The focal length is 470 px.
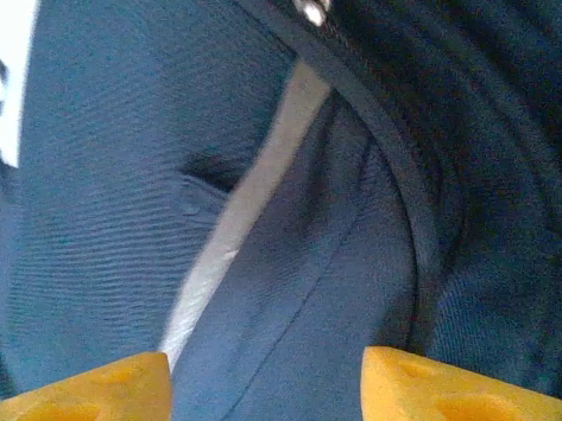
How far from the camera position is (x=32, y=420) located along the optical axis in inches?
2.65

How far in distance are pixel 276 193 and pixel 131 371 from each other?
0.175ft

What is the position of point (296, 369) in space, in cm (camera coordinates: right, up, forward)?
(0.4, -4.0, 11.8)

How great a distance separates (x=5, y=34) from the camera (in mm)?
180

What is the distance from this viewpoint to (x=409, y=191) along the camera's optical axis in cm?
10.2

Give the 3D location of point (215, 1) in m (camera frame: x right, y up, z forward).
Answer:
(-0.016, 0.051, 0.113)

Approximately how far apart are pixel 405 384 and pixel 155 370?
0.138 feet

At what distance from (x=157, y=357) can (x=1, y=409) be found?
1.03 inches

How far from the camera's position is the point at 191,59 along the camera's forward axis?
4.69 inches

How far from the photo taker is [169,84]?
124 mm

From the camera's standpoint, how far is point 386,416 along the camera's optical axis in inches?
3.05

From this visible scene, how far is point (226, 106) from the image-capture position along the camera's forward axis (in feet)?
0.385

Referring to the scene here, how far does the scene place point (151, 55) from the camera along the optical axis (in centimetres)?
12.5

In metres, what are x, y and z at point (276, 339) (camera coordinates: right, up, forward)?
(-0.001, -0.033, 0.119)

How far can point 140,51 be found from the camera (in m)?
0.127
